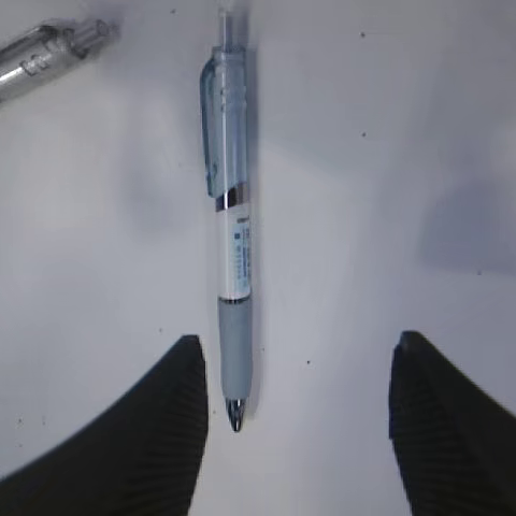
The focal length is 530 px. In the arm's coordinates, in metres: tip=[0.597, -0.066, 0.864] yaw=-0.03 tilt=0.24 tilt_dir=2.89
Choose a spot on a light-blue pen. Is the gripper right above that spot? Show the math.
Light-blue pen: pixel (224, 75)
Going straight down, the gripper lands at: (338, 240)
Error right in the picture ≈ -0.039 m
Error up in the picture ≈ 0.055 m
Picture right, in the arm's axes = (cos(yaw), sin(yaw)) = (cos(-0.03), sin(-0.03)) = (1.000, -0.030)
Picture up, in the arm's axes = (-sin(yaw), cos(yaw)) = (0.030, 1.000)
Move = error right · picture right + error up · picture up = -0.039 · (1.000, -0.030) + 0.055 · (0.030, 1.000) = (-0.037, 0.056) m
Target = tip + move = (0.597, -0.066) + (-0.037, 0.056) = (0.560, -0.010) m
Distance to move = √((-0.037)² + 0.056²) = 0.067 m
Lined up (within 0.02 m)? 0.067 ≥ 0.02, so no
